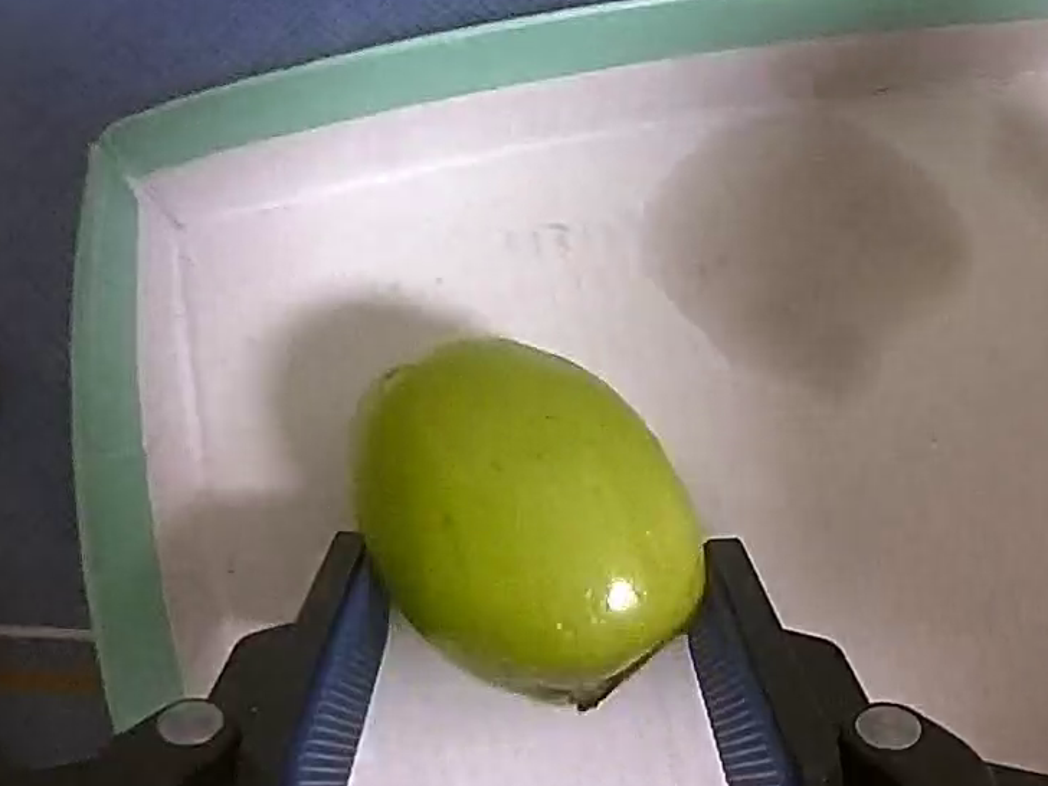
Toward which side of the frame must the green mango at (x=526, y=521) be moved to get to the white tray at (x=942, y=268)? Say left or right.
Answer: Right
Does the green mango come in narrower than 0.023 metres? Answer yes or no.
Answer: No
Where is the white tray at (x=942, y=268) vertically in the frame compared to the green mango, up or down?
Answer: Up
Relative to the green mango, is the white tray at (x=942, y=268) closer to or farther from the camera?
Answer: Farther
